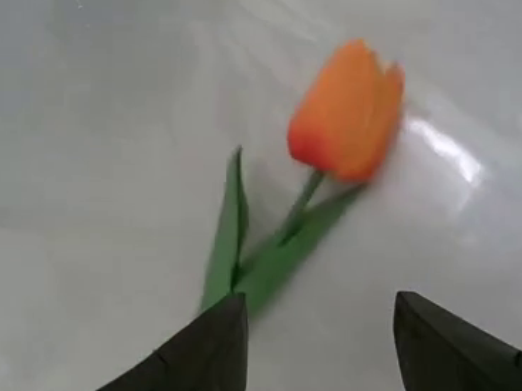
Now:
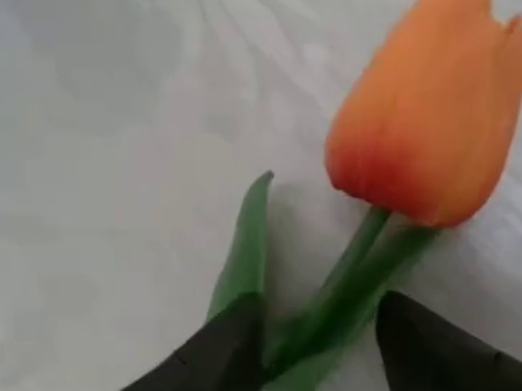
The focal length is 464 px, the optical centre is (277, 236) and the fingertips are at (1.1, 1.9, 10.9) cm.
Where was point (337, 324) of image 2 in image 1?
[294, 232]
